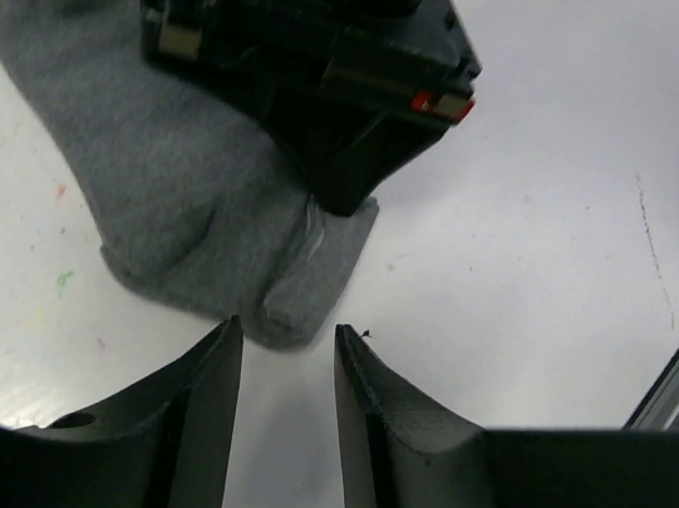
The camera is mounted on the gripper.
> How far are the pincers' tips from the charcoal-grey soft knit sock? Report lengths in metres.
Approx. 0.079 metres
